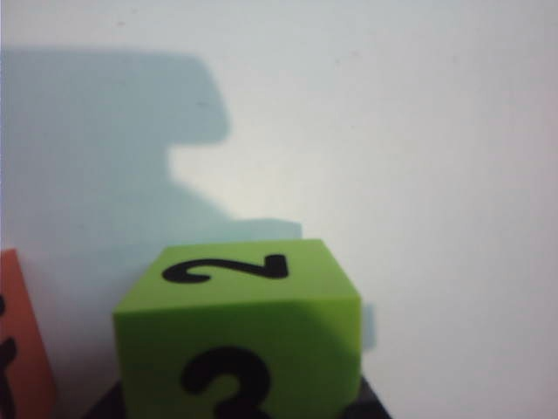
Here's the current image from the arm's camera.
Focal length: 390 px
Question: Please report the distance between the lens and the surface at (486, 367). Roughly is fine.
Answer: Approximately 18 cm.

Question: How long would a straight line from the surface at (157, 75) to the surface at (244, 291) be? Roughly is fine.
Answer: Straight line: 8 cm.

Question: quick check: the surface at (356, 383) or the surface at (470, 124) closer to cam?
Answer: The surface at (356, 383) is closer to the camera.

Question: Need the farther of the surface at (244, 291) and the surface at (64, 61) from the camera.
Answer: I think the surface at (64, 61).

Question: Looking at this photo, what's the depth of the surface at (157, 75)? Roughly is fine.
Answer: Around 13 cm.

